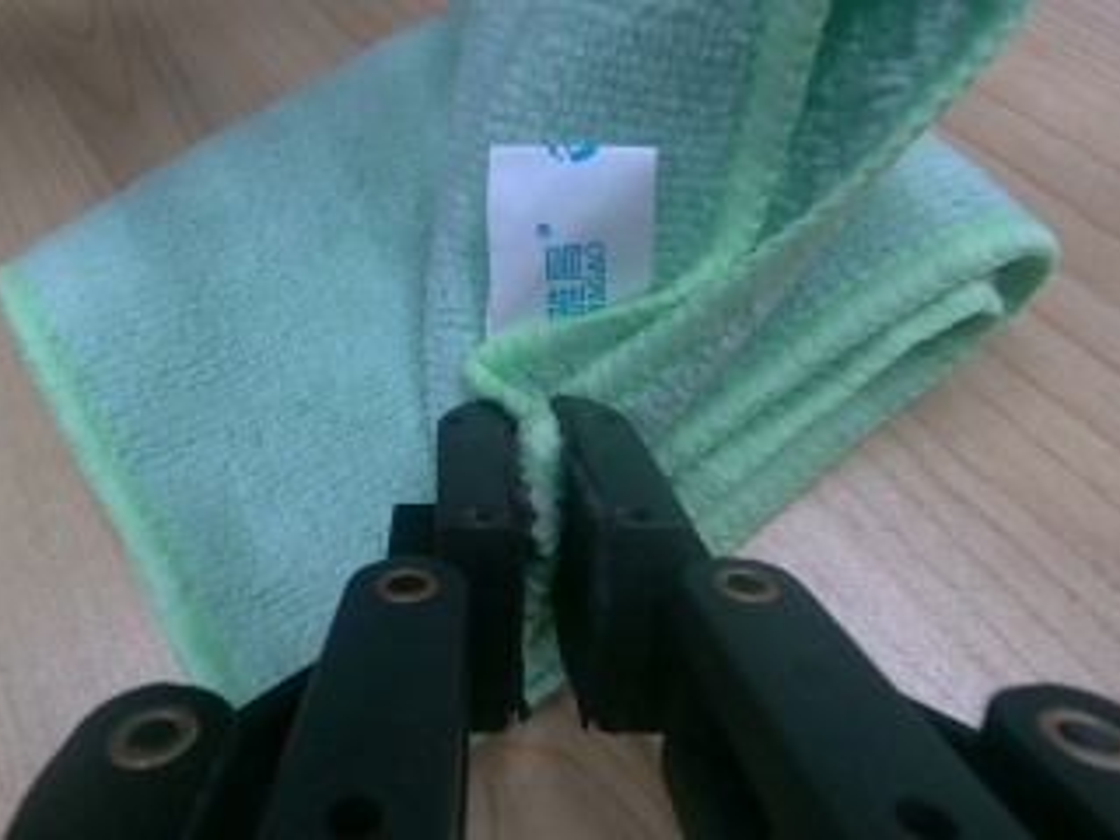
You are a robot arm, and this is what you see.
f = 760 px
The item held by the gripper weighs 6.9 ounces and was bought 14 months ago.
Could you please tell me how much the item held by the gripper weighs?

It weighs 6.9 ounces.

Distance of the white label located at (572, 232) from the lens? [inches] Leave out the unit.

3.9

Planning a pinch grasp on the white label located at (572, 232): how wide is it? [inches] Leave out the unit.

0.8

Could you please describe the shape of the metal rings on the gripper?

The metal rings are round.

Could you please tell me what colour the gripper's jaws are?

Black

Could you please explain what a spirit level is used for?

A spirit level is used to check whether a surface is perfectly horizontal or vertical.

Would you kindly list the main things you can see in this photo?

There is a folded cloth with a printed label, a two-jawed gripper and a wood-grained surface.

